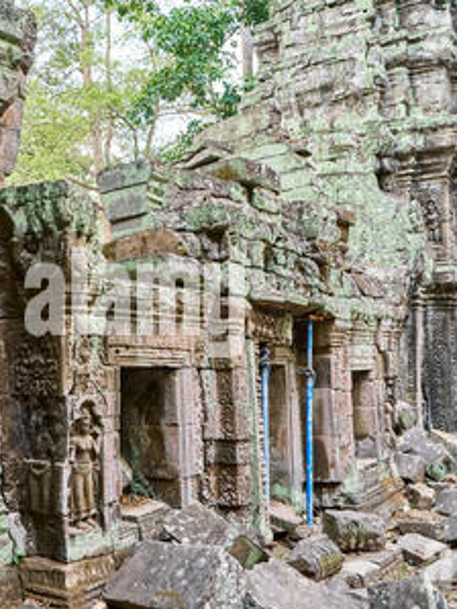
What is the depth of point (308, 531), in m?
6.432
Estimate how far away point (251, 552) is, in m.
4.617
